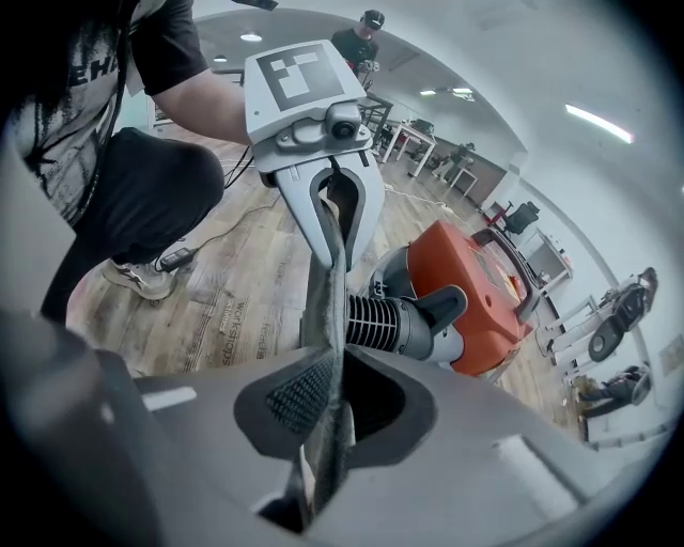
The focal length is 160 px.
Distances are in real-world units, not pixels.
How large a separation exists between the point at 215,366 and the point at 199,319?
0.14m

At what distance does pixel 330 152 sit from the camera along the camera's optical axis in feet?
0.39

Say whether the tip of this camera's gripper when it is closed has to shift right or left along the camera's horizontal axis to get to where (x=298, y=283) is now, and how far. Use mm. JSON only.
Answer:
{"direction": "left", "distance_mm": 142}

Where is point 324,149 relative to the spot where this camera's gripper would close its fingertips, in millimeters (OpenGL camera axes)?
(-7, 151, -10)

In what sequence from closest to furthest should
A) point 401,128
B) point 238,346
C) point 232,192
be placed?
1. point 238,346
2. point 232,192
3. point 401,128

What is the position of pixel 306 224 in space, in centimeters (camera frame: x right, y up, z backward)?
(-2.9, 3.4, -12.7)

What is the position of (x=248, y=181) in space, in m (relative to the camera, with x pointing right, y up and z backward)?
(-0.590, 0.541, -0.874)

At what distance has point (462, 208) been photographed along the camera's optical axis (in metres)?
2.61

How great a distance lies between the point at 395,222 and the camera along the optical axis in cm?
110.1

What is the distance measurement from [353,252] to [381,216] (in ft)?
3.39

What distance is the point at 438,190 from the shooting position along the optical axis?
275.3cm

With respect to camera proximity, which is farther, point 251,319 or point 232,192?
point 232,192

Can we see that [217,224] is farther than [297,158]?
Yes

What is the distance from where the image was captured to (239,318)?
1.344 ft

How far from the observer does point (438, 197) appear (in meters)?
2.31

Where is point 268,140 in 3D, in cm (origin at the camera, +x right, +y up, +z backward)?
(-5.9, 10.3, -10.6)

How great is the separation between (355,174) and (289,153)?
0.06m

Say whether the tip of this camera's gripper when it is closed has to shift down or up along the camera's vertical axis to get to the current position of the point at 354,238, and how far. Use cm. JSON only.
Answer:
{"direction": "up", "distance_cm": 7.7}

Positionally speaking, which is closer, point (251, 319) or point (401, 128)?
point (251, 319)

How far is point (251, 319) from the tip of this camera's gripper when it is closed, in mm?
415

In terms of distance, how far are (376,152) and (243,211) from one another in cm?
319.8

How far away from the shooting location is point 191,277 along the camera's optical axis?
42.4 centimetres

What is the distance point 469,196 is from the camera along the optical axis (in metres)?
4.19

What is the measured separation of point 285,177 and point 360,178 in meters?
0.06

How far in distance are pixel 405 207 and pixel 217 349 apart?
1.58 metres

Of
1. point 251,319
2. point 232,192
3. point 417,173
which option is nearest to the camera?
point 251,319

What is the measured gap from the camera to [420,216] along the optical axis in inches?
54.82
